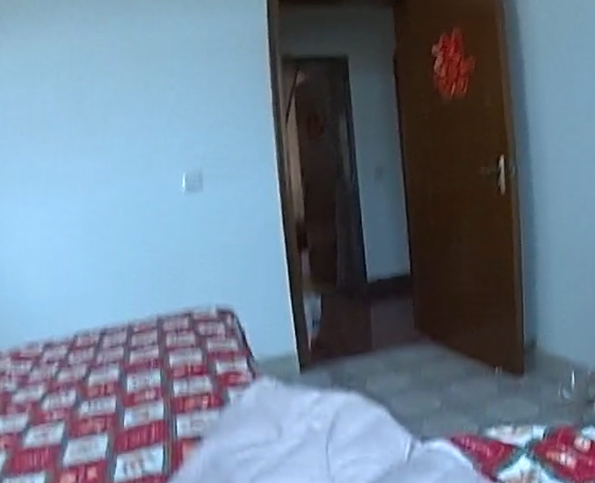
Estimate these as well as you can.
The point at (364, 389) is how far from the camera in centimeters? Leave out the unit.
232
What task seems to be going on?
Possibly handling clothes or fabric on a bed
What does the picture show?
A slightly blurry view of a bedroom with red-and-white patterned bedding, a pale fabric item in front, and an open brown door.
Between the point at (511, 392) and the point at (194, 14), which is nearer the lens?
point at (511, 392)
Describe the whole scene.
A room with pale bluish walls has a red-and-white patterned covering at the lower left and a pale, crumpled fabric item in the foreground. An open brown door with a red decoration leads to a dim area where another doorway is visible. The floor looks tiled, and a light switch is on the wall.
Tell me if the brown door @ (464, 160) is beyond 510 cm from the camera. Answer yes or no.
no
